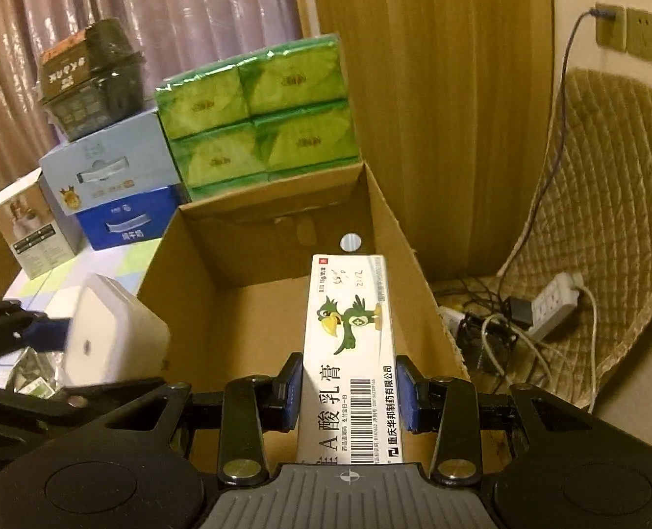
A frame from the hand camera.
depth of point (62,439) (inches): 2
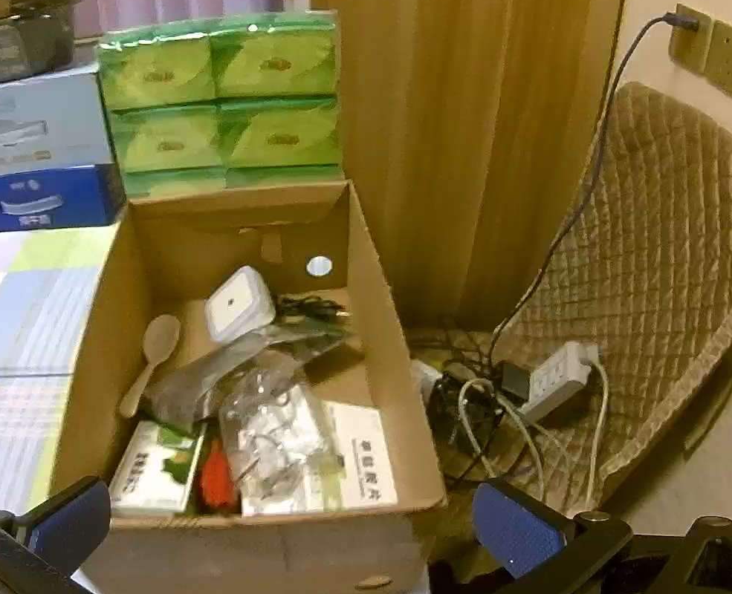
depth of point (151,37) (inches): 21
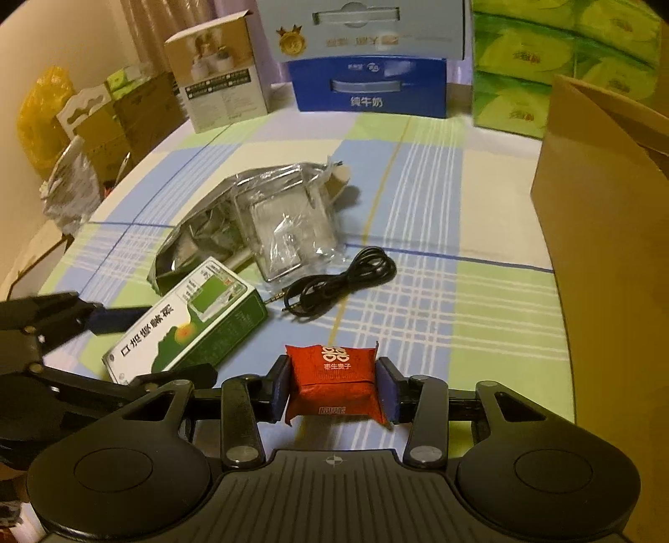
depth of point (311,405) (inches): 5
